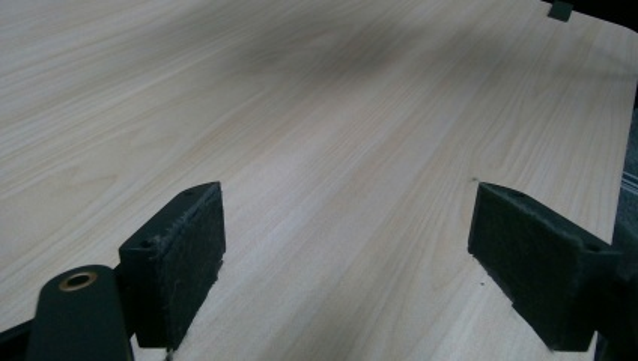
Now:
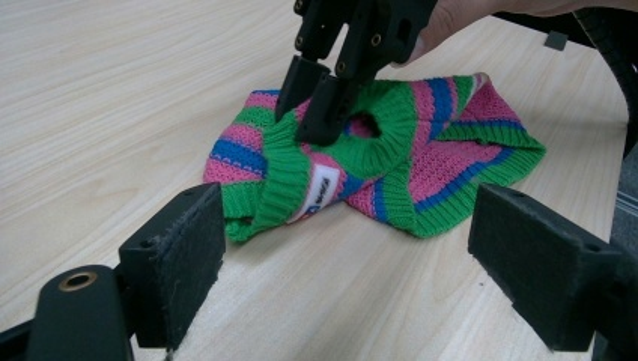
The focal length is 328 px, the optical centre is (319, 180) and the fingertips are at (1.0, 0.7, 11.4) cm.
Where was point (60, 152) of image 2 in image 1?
[32, 138]
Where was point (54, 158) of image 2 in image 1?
[26, 144]
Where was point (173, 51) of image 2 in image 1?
[155, 27]
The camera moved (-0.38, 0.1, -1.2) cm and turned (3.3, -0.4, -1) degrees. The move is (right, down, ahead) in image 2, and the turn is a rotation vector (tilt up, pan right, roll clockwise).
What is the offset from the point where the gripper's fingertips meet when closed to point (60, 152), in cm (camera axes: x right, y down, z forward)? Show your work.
In image 1: (32, 138)
Lens distortion: small
Without the rotation = (32, 138) rotated by (-3.3, 0.4, 1) degrees = (38, 152)
Parallax in x = 38 − 60 = -22 px
Pixels from centre = 38 − 319 = -281 px
Depth = (focal length × move right − pixels from centre × move ahead) / parallax = (328 × (-0.38) − (-281) × (-1.2)) / (-22) = (-124.64 − 337.2) / (-22) = -461.84 / (-22) = 21.0 cm
Right of the camera ≈ -16.8 cm
Down from the camera ≈ -1.8 cm
Offset = (right, down, depth) − fingertips = (-16.8, -1.8, 21.0) − (1.0, 0.7, 11.4) = (-17.8, -2.5, 9.6) cm
Between the fingers? no
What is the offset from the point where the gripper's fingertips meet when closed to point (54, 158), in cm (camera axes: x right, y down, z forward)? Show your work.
In image 1: (26, 144)
Lens distortion: small
Without the rotation = (26, 144) rotated by (-3.3, 0.4, 1) degrees = (32, 158)
Parallax in x = 32 − 54 = -22 px
Pixels from centre = 32 − 319 = -287 px
Depth = (focal length × move right − pixels from centre × move ahead) / parallax = (328 × (-0.38) − (-287) × (-1.2)) / (-22) = (-124.64 − 344.4) / (-22) = -469.04 / (-22) = 21.3 cm
Right of the camera ≈ -17.4 cm
Down from the camera ≈ -1.5 cm
Offset = (right, down, depth) − fingertips = (-17.4, -1.5, 21.3) − (1.0, 0.7, 11.4) = (-18.4, -2.2, 9.9) cm
Between the fingers? no
